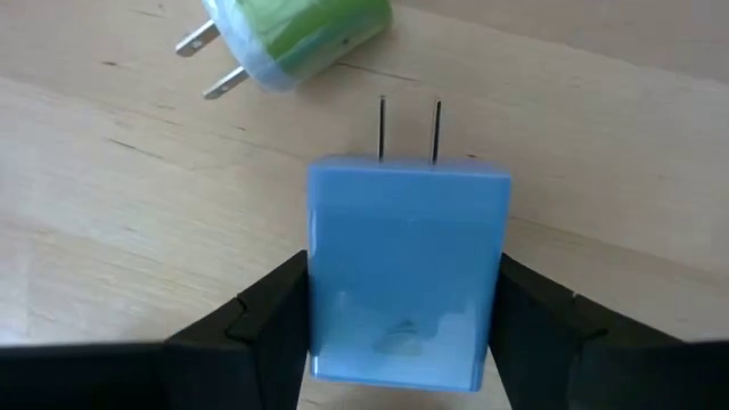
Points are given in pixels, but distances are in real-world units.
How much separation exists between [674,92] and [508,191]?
0.177 feet

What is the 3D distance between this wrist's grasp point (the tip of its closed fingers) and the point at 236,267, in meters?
0.052

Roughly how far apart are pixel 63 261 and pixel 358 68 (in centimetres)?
12.1

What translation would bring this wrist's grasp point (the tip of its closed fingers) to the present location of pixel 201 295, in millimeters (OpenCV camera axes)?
(-64, 12, 13)

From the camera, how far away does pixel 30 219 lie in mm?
125

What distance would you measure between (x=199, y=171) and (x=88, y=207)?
0.142 feet

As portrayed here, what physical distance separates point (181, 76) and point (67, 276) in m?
0.084

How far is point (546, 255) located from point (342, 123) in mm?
68

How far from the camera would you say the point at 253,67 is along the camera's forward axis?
3.04 inches

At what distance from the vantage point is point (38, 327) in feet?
0.445

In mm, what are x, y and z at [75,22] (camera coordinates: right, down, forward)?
(-84, -53, 107)

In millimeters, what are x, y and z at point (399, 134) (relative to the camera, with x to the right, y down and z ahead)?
(10, -19, 101)

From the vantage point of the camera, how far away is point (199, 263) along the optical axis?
120 millimetres

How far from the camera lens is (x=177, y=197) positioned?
115 millimetres

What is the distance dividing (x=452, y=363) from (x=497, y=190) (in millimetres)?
41

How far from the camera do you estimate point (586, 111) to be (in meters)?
0.093

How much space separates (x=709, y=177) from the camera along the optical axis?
93 millimetres

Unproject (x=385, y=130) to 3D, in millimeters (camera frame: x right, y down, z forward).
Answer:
(6, -20, 101)

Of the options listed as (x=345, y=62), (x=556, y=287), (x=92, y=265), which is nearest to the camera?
(x=556, y=287)

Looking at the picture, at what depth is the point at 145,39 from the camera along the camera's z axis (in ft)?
0.345

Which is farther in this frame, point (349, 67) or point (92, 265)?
point (92, 265)

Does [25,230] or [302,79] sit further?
[25,230]

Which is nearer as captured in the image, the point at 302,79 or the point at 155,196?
the point at 302,79

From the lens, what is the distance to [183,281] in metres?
0.122

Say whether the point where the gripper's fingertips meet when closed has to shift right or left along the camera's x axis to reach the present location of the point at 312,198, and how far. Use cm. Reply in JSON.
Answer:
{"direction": "left", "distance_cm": 2.2}

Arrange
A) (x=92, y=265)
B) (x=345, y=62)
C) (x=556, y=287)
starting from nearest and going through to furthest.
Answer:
(x=556, y=287), (x=345, y=62), (x=92, y=265)

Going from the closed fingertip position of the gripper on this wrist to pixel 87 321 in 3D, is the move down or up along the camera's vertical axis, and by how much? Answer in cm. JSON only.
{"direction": "down", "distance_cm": 2.4}
